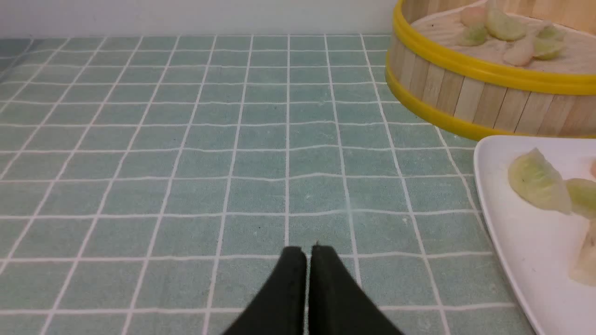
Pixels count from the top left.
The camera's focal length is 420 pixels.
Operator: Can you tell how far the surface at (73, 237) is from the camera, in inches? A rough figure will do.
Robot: 12 inches
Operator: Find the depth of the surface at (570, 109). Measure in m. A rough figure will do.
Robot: 0.34 metres
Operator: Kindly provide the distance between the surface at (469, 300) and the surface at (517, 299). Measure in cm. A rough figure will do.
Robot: 3 centimetres
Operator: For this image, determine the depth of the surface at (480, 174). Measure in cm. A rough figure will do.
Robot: 32 centimetres
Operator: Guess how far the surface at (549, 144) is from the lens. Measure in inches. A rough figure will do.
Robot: 13 inches
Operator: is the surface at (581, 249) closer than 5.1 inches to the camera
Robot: no
